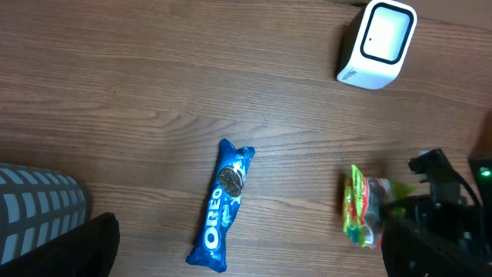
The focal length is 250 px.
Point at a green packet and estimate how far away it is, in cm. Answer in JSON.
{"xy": [371, 191], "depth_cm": 39.1}
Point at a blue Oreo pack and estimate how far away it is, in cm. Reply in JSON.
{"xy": [207, 255], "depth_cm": 35.9}
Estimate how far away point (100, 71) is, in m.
0.409
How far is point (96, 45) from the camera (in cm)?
41.3
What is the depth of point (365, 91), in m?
0.466
